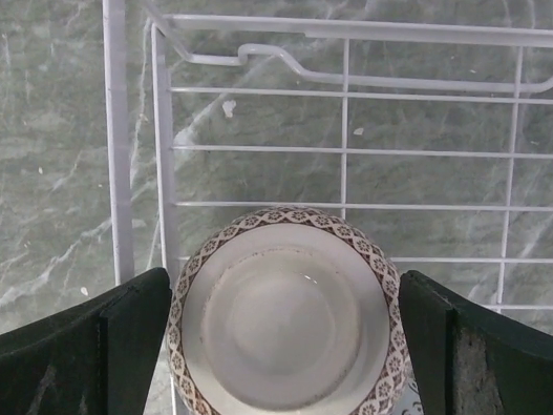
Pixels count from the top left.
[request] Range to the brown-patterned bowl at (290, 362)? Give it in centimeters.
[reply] 13.5
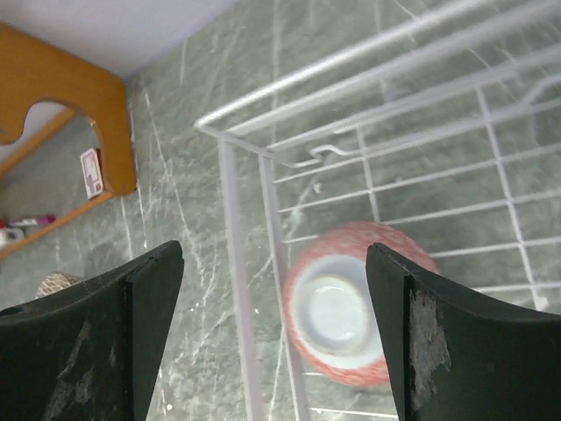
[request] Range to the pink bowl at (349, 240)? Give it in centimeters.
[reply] 22.3
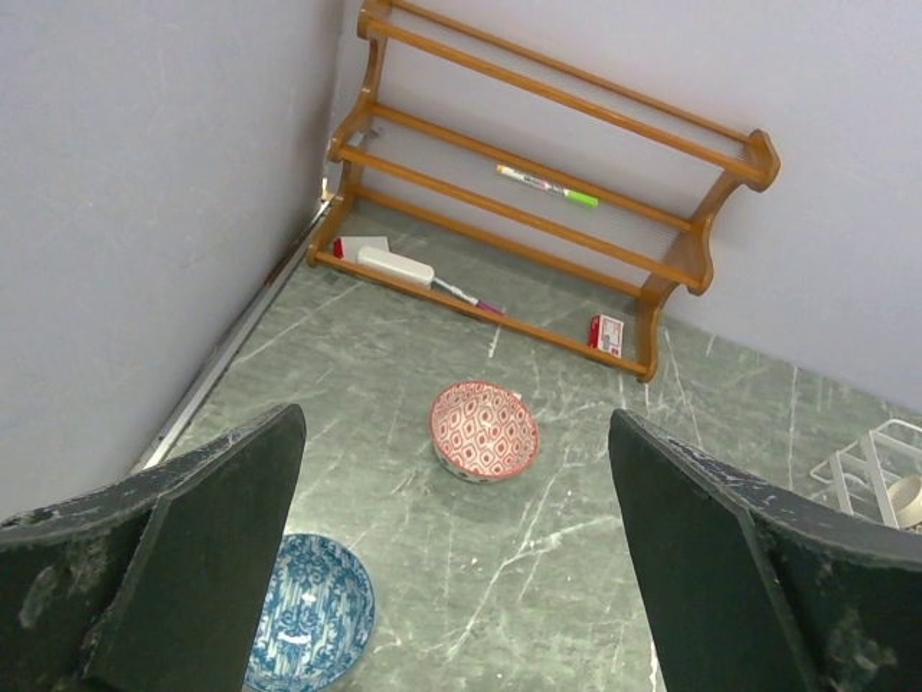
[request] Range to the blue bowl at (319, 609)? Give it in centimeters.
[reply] 47.3
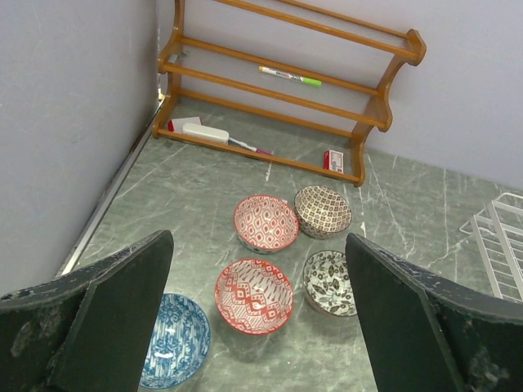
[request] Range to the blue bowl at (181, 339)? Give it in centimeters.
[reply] 45.3
